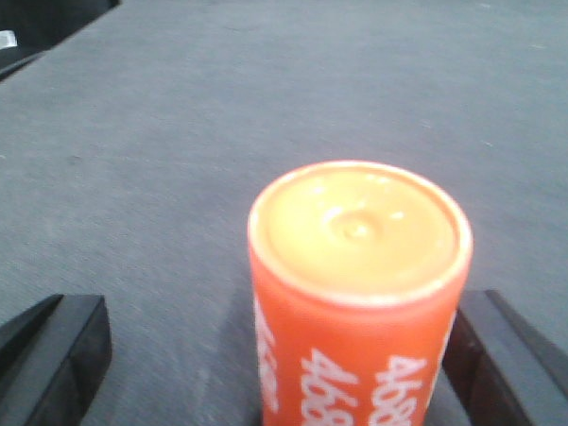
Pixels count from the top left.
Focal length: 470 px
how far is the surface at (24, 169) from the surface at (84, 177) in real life 0.033 meters
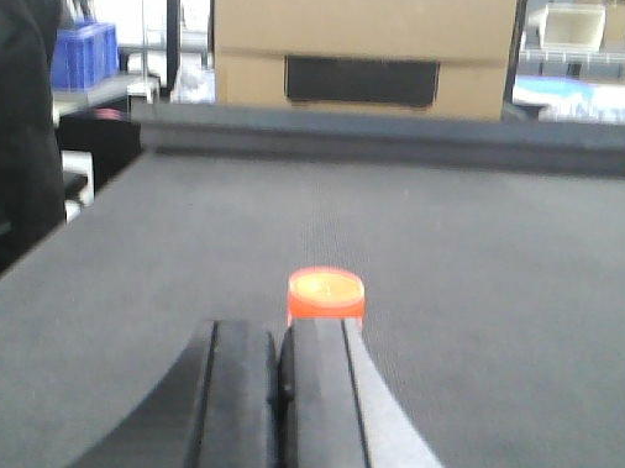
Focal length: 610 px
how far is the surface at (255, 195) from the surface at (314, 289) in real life 0.429 meters
